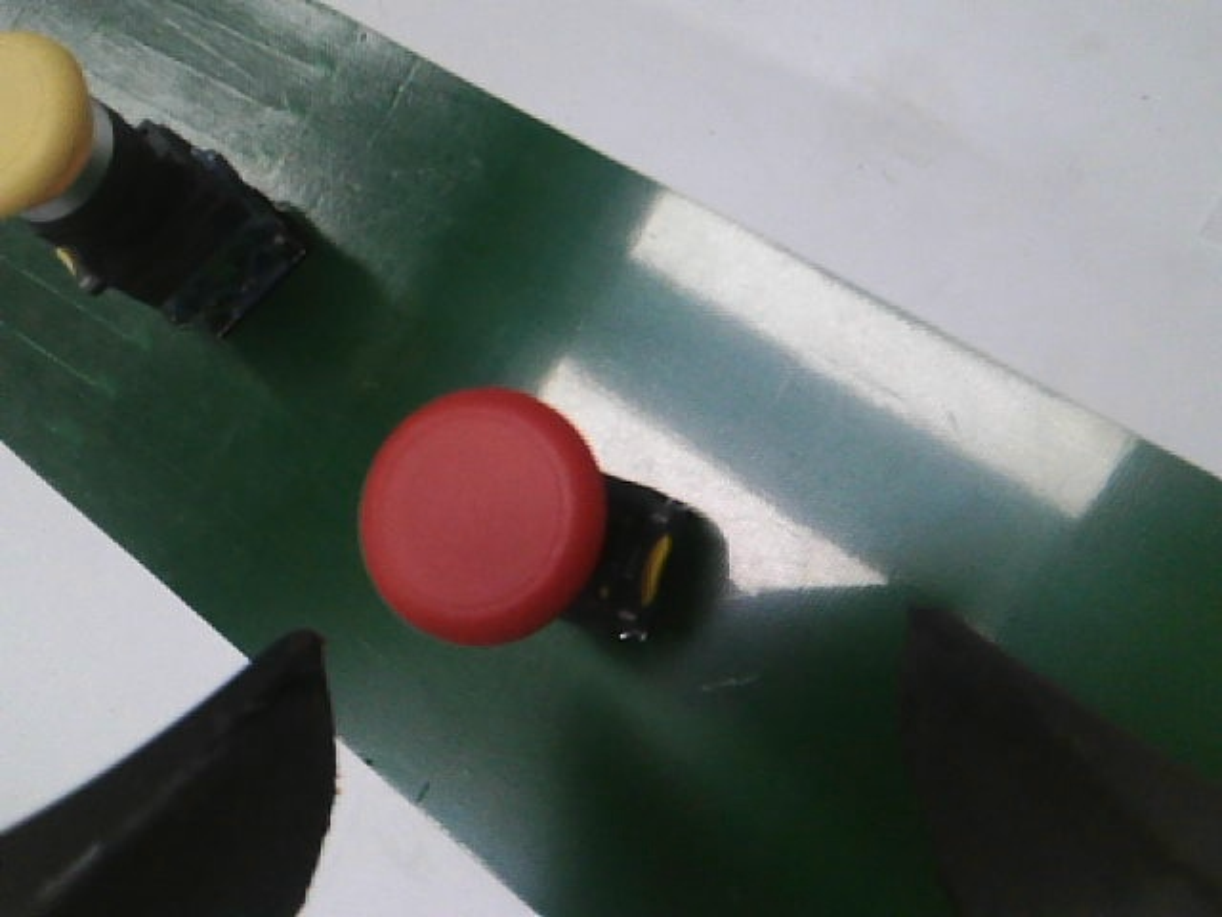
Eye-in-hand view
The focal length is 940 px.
Pick the yellow cap located at (44,94) as your reference: is the red button to the left or to the right in the frame?
right

Does the red button come in narrower than 2.4 centimeters? Return a boolean.
false

Say whether the red button appears up or down from the yellow cap located at (44,94) in the image.
down

